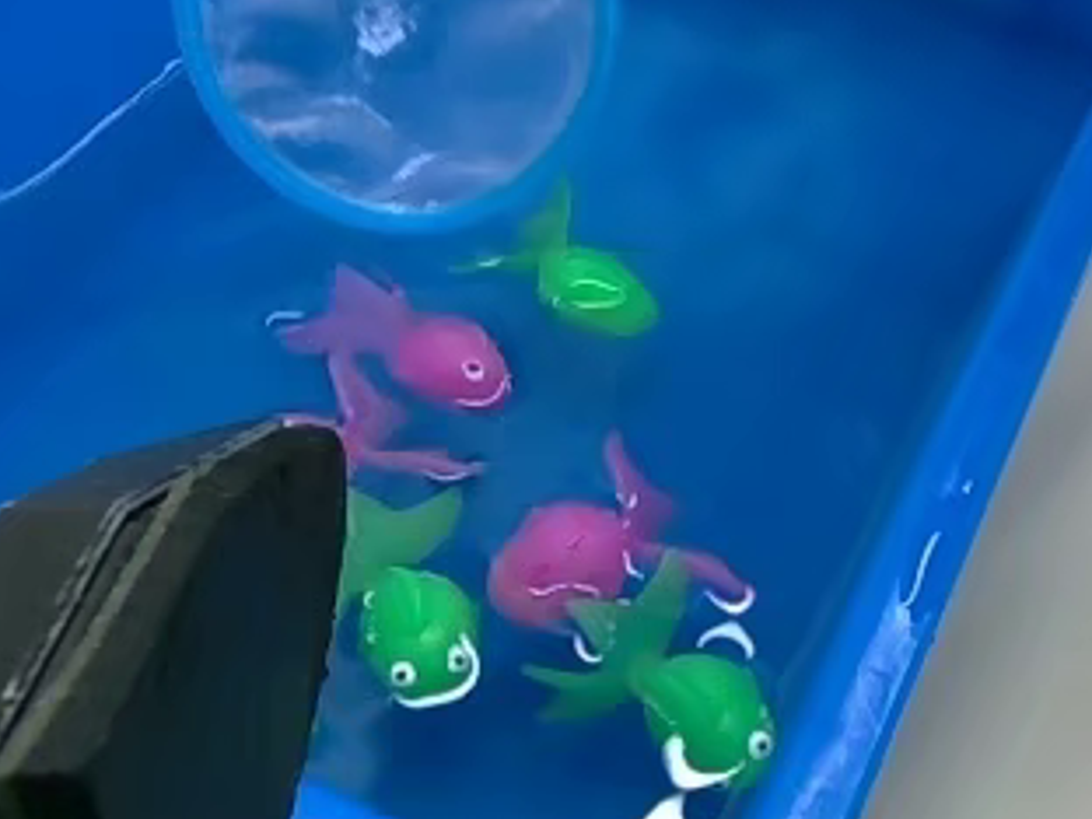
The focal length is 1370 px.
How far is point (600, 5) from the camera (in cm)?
23.2
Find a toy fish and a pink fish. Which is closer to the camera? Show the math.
Toy fish: at (414, 614), depth ≈ 20.4 cm
Pink fish: at (442, 358), depth ≈ 23.8 cm
Comparison: 20.4 < 23.8
Closer to the camera: toy fish
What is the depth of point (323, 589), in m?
0.10
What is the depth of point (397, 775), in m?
0.21
